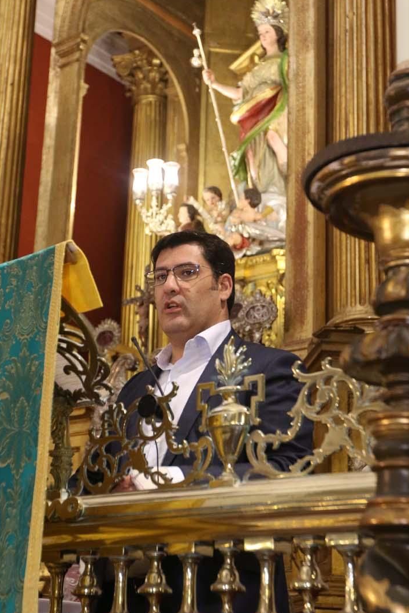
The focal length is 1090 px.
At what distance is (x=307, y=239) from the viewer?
396 centimetres

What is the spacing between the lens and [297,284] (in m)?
3.94

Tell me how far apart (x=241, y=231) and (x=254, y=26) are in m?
1.51

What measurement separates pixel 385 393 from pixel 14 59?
15.2ft

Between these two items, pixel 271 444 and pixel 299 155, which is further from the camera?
pixel 299 155

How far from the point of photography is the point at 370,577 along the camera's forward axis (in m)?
1.00

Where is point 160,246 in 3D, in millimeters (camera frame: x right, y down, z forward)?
(-98, -134, 2422)

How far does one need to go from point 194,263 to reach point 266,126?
2896mm

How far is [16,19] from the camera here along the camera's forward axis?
213 inches

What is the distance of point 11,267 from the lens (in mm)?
1956

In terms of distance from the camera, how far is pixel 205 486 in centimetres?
166

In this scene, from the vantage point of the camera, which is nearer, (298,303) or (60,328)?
(60,328)

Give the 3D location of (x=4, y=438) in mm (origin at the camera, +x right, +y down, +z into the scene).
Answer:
(-329, 217, 1798)

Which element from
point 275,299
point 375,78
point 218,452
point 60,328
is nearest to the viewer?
point 218,452

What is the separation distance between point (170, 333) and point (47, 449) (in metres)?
0.62

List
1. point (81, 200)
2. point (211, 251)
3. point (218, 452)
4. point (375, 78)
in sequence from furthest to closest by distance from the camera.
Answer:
point (81, 200), point (375, 78), point (211, 251), point (218, 452)

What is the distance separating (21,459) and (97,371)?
0.30 m

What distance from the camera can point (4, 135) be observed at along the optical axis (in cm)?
524

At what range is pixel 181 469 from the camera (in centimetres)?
181

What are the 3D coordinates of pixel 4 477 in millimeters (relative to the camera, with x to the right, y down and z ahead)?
(-323, 276, 1768)

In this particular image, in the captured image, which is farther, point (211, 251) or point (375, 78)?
point (375, 78)

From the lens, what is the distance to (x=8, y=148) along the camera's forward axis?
17.2ft

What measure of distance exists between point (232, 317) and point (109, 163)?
3.02 m
